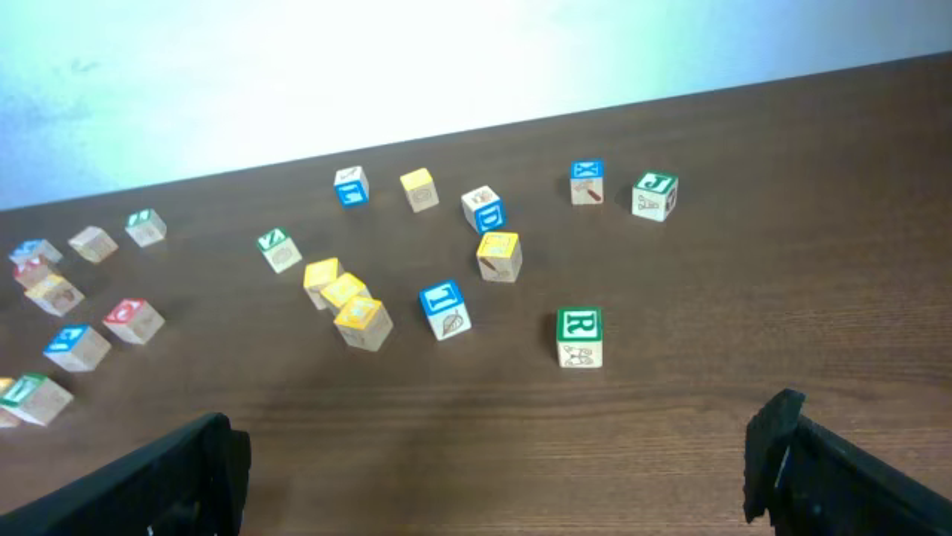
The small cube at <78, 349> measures 43 mm across.
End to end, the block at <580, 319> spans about 42 mm.
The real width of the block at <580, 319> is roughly 30 mm.
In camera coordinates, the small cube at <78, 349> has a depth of 436 mm.
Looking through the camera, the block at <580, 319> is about 338 mm away.
